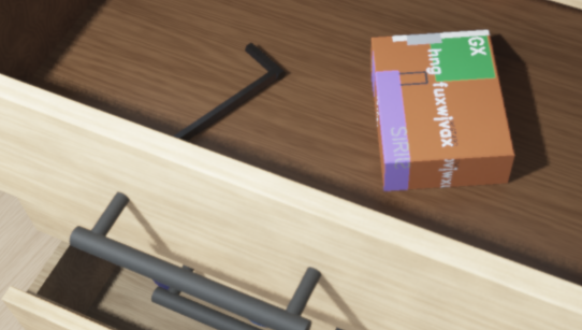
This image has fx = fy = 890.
Estimate the camera's range to the spot at pixel (33, 259). [centimeters] Answer in a sentence.
Answer:
The camera's distance to the spot at pixel (33, 259) comes out to 97 centimeters.
Is the spot at pixel (559, 329) further back in the scene than the box at (439, 111)? Return a boolean.
Answer:
False
Which one is less deep in the scene, the hex key at (238, 97) or the spot at pixel (204, 329)? Answer in a sentence.
Answer:
The hex key at (238, 97) and the spot at pixel (204, 329) differ in depth, and the closer of them is the hex key at (238, 97).
Of the two, the spot at pixel (349, 285) and the spot at pixel (442, 207), which is closest to the camera? Answer in a sentence.
Answer:
Checking the spot at pixel (349, 285) against the spot at pixel (442, 207), the one with less depth is the spot at pixel (349, 285).
Please give distance of the spot at pixel (100, 44) from the box at (439, 111). [centimeters] Answer in a sentence.
Answer:
The Euclidean distance from the spot at pixel (100, 44) to the box at (439, 111) measures 24 centimeters.
Are the camera and the spot at pixel (100, 44) more than 83 centimeters apart? Return a boolean.
Answer:
False
Tell me the distance from the viewpoint to the spot at pixel (305, 4). [centimeters] Answer in a sentence.
Answer:
The depth at the spot at pixel (305, 4) is 61 centimeters.
Work out how far the hex key at (238, 97) is from the spot at pixel (305, 4). [centimeters] Answer in a sentence.
Answer:
distance from the hex key at (238, 97) to the spot at pixel (305, 4) is roughly 9 centimeters
